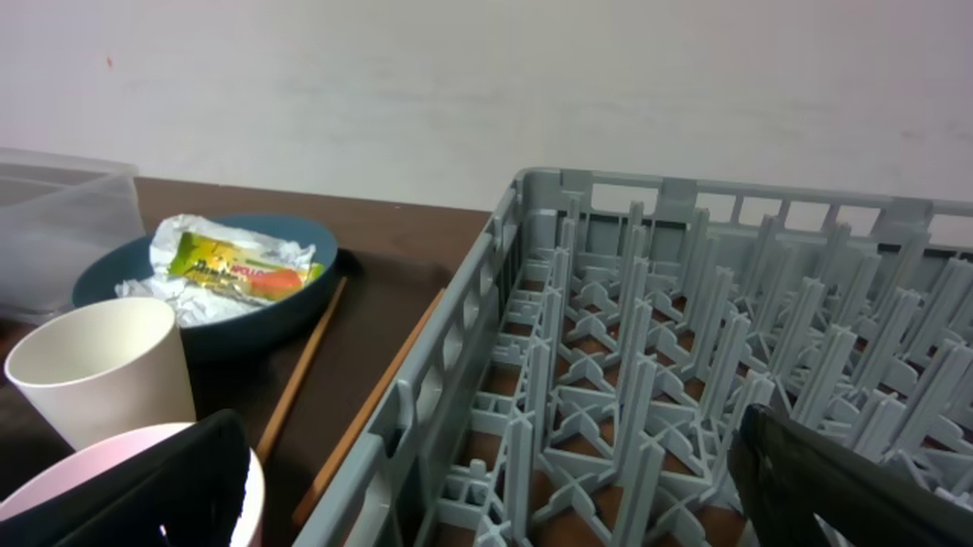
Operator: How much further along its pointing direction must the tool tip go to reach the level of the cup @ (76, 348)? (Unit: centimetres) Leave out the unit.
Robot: 15.9
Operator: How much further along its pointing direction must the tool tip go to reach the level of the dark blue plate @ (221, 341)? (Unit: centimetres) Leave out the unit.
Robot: 22.3
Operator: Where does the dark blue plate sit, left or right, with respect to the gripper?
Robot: left
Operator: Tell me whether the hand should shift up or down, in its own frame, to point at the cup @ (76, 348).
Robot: down
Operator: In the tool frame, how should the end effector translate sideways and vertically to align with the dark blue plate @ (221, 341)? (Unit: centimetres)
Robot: left 18.6, down 11.8
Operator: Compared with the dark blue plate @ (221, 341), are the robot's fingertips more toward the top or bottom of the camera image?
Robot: bottom
